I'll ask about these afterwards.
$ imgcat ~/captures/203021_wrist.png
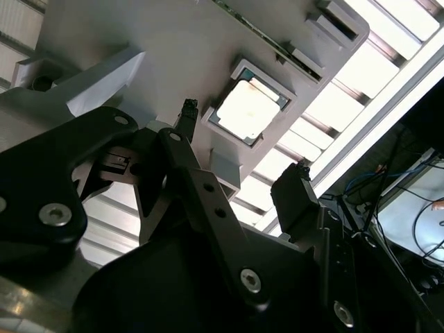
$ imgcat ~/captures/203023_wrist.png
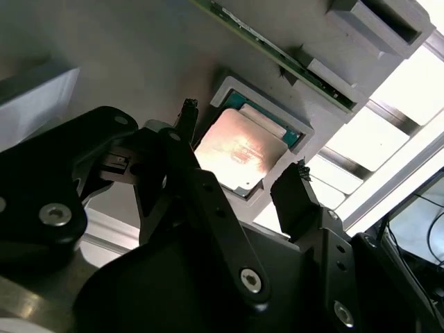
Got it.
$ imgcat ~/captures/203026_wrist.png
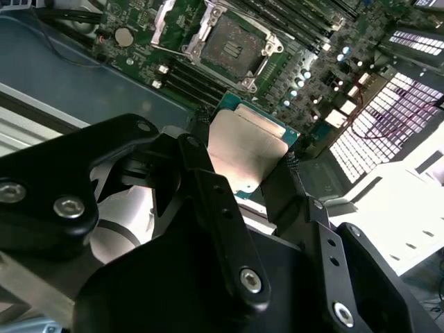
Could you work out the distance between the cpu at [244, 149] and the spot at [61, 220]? 3.9 in.
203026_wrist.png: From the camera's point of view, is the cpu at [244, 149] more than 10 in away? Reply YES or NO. NO.
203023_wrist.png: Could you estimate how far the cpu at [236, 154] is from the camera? 6.1 in.
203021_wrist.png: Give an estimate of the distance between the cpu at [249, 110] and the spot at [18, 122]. 6.5 in.
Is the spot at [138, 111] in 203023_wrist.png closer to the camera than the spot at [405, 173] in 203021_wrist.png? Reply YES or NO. YES.
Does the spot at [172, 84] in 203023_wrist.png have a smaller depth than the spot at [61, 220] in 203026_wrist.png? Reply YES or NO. NO.
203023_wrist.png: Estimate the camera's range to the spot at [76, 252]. 2.5 in.
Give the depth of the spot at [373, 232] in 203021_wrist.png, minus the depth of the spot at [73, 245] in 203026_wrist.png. 42.5 in.
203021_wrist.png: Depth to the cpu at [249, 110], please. 9.2 in.
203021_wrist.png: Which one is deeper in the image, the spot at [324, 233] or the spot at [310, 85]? The spot at [310, 85].
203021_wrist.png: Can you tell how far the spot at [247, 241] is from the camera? 3.0 in.
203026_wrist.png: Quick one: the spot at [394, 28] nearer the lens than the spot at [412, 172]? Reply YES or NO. YES.
